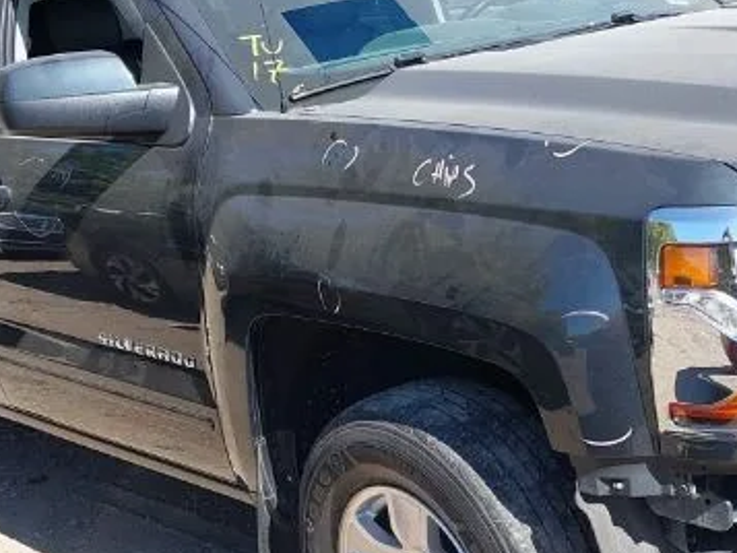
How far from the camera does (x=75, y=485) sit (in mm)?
5408

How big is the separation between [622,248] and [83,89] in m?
1.44

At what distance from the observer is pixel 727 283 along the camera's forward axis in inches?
96.7

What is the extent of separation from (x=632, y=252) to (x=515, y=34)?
53.8 inches

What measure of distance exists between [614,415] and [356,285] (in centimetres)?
63

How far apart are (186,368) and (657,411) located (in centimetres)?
143

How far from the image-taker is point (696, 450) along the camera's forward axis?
2.52 m

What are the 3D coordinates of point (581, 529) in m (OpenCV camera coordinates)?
(0.42, 0.49, 2.83)

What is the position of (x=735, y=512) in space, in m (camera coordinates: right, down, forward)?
(0.67, 0.43, 2.62)

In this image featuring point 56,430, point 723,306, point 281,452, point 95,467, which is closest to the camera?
point 723,306

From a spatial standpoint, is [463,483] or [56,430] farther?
[56,430]

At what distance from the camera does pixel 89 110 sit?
3.34 m

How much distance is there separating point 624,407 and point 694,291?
0.25 metres

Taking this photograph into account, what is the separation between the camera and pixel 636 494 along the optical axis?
261 cm

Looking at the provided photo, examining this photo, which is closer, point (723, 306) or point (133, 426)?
point (723, 306)

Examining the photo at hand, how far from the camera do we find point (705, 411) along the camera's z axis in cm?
251

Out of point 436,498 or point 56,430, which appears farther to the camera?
point 56,430

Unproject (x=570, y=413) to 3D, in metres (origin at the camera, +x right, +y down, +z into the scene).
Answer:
(0.37, 0.25, 2.63)

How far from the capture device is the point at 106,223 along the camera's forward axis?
12.0 ft

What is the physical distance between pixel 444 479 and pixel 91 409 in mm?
1553

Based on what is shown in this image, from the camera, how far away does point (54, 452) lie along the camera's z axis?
581 centimetres

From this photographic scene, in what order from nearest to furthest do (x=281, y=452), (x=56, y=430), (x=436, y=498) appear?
(x=436, y=498) < (x=281, y=452) < (x=56, y=430)

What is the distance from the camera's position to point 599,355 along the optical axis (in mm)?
2562
